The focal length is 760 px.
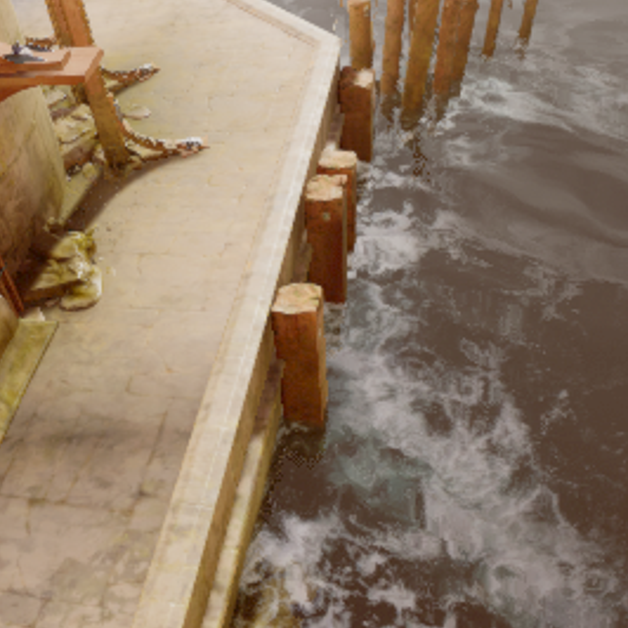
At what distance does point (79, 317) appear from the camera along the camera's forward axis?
690 centimetres

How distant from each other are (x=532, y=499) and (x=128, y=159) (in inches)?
225

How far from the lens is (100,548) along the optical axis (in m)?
5.08

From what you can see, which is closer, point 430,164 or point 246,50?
point 246,50

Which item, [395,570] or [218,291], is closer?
[218,291]

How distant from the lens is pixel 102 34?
36.8ft

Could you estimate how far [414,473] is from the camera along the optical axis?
8.34 metres

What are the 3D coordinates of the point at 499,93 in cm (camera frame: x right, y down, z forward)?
(291, -347, 1386)

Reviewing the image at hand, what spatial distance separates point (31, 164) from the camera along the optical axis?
7.48 meters

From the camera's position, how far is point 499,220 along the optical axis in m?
11.4

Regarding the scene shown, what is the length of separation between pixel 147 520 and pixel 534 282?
6.80 meters

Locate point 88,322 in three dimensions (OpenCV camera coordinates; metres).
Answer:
(-2.10, 0.09, 6.85)

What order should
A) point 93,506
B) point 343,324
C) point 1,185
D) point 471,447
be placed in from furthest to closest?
point 343,324
point 471,447
point 1,185
point 93,506

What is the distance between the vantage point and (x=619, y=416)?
8793 mm

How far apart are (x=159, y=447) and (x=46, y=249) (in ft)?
9.06

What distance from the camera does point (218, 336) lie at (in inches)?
260

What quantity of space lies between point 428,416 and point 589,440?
1679 millimetres

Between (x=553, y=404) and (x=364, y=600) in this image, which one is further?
(x=553, y=404)

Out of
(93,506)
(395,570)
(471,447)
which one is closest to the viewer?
(93,506)

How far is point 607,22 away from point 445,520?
1080 centimetres

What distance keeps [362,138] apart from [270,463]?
4.90 m

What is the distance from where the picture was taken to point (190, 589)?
4.81 m

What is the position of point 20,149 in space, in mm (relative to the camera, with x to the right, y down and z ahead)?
(-2835, -1535, 7233)
